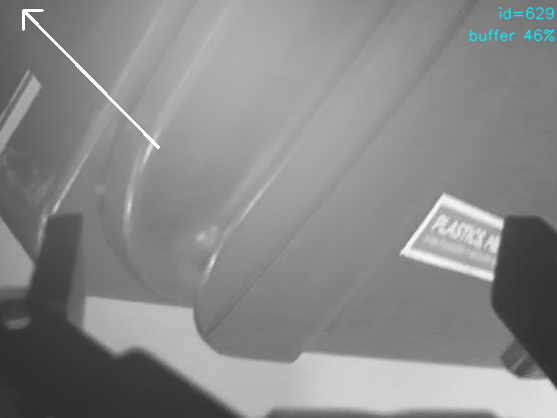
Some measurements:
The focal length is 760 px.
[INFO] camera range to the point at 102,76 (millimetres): 248
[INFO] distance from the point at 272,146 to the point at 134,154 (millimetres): 48
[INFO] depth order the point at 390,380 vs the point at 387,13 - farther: point at 390,380
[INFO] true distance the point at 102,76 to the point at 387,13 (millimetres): 94
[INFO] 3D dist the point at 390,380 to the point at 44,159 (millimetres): 575
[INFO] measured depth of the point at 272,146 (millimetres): 265
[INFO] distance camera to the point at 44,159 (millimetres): 258
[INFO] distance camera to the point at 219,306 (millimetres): 285
